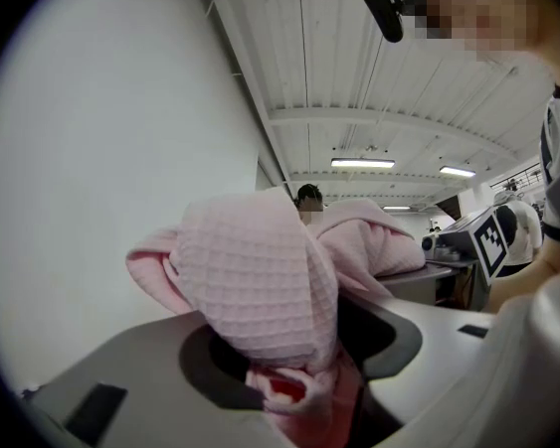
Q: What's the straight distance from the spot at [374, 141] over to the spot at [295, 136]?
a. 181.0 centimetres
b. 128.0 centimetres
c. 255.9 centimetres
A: b
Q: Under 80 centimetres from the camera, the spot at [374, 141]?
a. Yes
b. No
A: b
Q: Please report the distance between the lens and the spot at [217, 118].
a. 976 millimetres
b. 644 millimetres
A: a
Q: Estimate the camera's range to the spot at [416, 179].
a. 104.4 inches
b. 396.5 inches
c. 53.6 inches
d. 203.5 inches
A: a
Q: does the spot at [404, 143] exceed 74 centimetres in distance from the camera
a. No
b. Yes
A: b
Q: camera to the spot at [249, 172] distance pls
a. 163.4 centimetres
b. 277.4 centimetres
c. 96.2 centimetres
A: a
